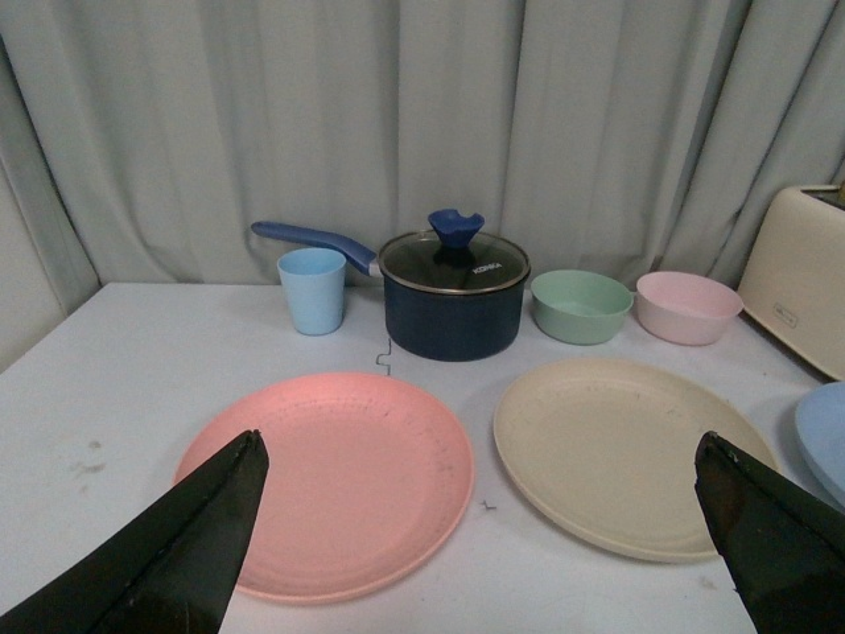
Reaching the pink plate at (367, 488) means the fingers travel 51 millimetres to the left, 248 millimetres down and 216 millimetres forward.
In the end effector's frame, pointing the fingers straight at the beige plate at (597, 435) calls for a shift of 148 millimetres to the right and 250 millimetres down.
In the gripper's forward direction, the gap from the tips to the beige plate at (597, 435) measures 279 millimetres.
